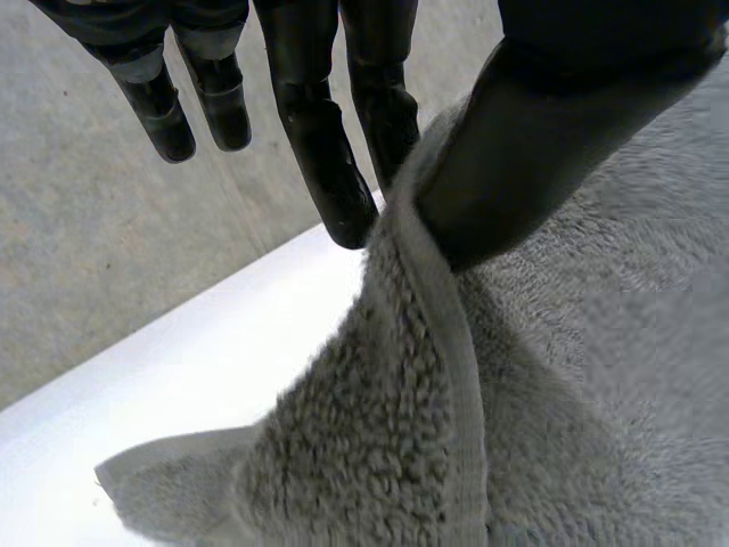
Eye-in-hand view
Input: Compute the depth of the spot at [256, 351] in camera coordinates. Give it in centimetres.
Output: 44.3
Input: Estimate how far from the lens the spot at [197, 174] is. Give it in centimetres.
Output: 67.3
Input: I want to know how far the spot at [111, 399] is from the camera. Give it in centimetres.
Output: 47.2
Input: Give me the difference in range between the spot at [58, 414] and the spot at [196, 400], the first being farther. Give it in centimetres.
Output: 9.1
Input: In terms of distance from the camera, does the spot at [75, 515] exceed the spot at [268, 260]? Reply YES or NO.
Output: NO
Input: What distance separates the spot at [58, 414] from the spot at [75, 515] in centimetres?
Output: 22.2
